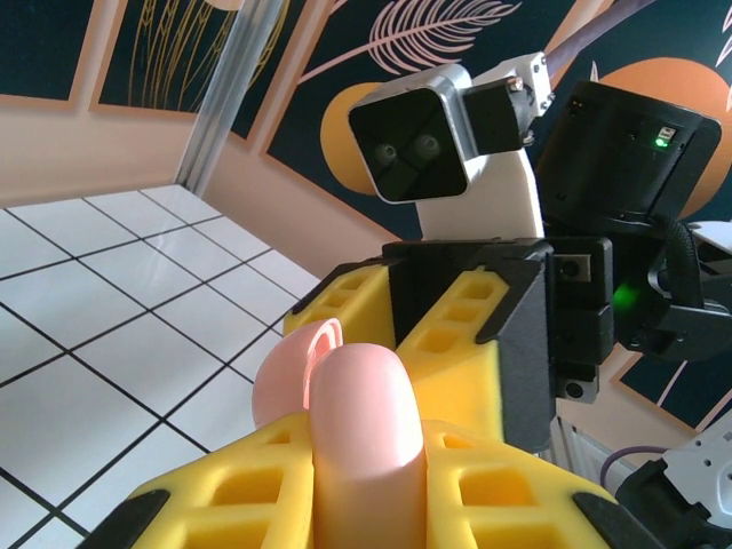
Question: Checking: how far is the point at (669, 33) from my camera right now?
[A] 12.8 inches [B] 23.2 inches
Answer: [B]

Question: Is the point at (604, 397) less than 50 inches out from the lens?
[A] No [B] Yes
Answer: [B]

Question: Tell me how far it is between the point at (141, 472) and the point at (539, 126).
[A] 15.6 inches [B] 9.6 inches [C] 25.3 inches [D] 5.9 inches
Answer: [C]

Question: How far would I have to move to get from the point at (665, 352) to the point at (358, 270) in a straight line?
[A] 6.9 inches [B] 12.1 inches
Answer: [A]

